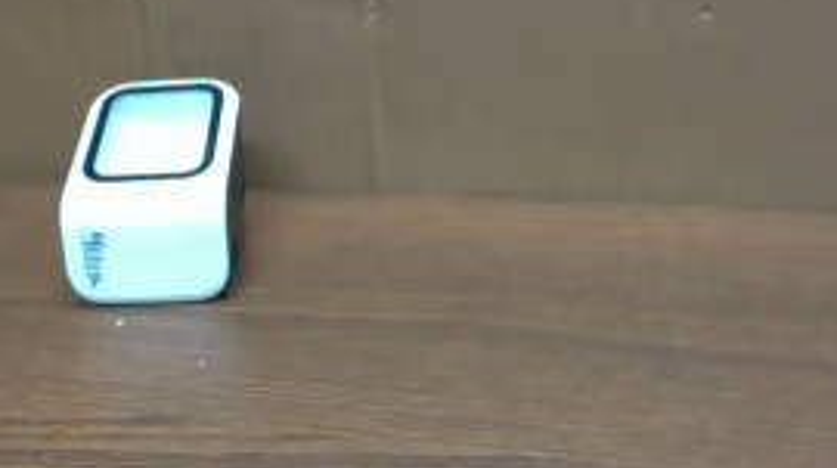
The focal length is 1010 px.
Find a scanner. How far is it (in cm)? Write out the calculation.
Pixel: (156, 190)
Edge pixels: (63, 192), (240, 192)
Size in the image = 240 − 63 = 177 px
True size ≈ 9.3 cm
Distance = focal length × true size ÷ size in the image = 1010 × 9.3 ÷ 177 = 53.1 cm
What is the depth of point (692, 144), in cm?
58.1
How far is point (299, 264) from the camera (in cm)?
57.0
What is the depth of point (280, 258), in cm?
58.0
